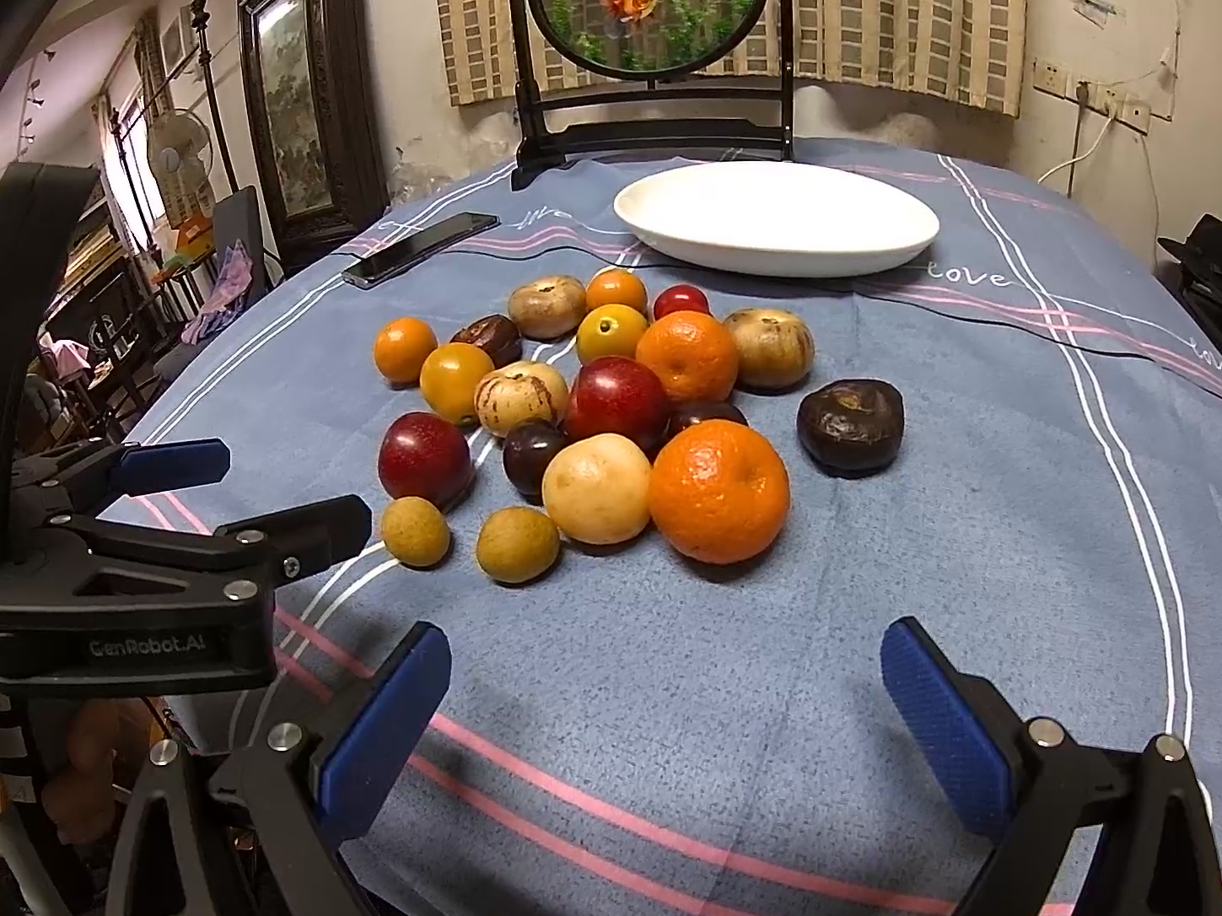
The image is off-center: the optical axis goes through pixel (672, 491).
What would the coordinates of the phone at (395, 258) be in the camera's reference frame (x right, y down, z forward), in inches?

(-10.1, -8.1, 16.2)

